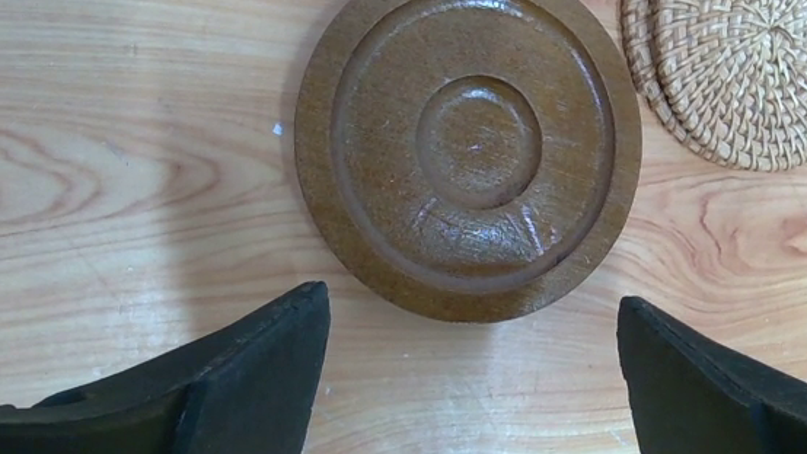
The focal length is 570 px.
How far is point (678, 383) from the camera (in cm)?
10.4
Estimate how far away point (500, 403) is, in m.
0.189
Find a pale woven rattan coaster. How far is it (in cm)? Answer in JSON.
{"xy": [749, 15], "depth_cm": 19.6}
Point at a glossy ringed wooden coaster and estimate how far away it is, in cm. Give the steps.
Pixel: (466, 131)
Endpoints: (296, 138), (640, 138)
Apparent size = 640 - 296 = 344 px
Actual size ≈ 10.8 cm
Depth = focal length × actual size / apparent size = 570 × 10.8 / 344 = 17.9 cm
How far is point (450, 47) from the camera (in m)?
0.168
